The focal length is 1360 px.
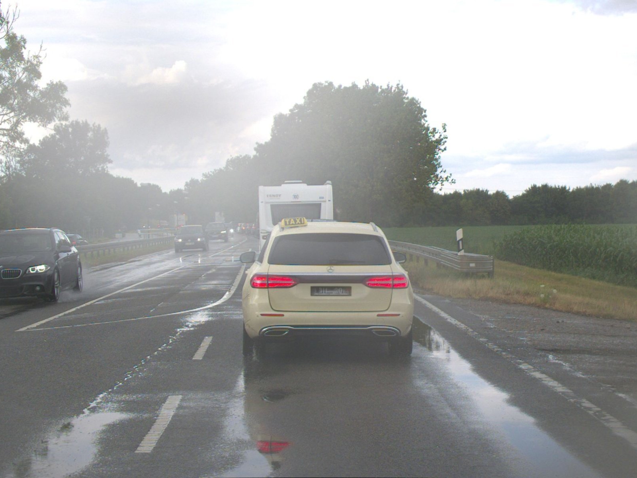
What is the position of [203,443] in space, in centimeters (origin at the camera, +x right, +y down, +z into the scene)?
(-77, 137, 916)

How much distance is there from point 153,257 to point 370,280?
65451mm

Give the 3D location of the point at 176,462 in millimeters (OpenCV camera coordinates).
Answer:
(-871, 1368, 8399)

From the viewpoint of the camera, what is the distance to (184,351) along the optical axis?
15403 mm

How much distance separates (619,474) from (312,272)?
6070mm

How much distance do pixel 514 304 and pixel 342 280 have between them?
10.3 metres

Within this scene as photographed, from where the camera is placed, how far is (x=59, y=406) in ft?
36.2

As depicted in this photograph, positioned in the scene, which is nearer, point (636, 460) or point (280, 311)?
point (636, 460)

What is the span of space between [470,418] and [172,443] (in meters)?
2.38

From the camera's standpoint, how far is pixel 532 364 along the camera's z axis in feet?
45.3

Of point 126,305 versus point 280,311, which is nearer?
point 280,311

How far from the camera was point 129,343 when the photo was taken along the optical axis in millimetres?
16392

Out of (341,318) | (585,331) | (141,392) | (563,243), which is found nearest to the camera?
(141,392)

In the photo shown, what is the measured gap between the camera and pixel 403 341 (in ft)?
45.8

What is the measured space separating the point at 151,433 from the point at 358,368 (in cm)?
449

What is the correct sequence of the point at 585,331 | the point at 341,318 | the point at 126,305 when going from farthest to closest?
1. the point at 126,305
2. the point at 585,331
3. the point at 341,318

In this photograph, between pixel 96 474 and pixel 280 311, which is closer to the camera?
pixel 96 474

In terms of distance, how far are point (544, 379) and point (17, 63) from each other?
44752 mm

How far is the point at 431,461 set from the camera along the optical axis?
850 cm

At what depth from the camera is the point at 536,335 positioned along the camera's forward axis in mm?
17643

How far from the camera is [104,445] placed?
9015mm

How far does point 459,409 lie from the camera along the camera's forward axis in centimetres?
1075

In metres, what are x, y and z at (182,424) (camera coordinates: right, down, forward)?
(-0.99, 1.33, 9.87)
